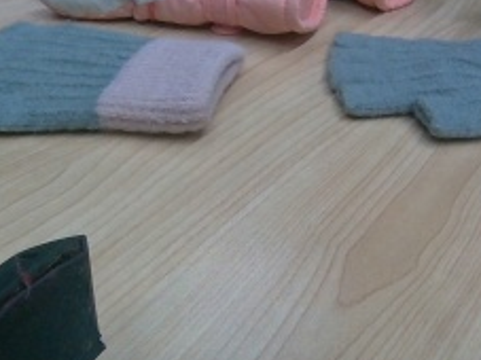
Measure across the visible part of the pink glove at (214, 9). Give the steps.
Real span ≈ 18.1 cm
Edge pixels: (51, 9), (325, 9)
Span in the image = 325 - 51 = 274 px
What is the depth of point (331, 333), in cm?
14.3
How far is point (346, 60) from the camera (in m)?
0.26
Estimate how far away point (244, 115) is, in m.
0.23
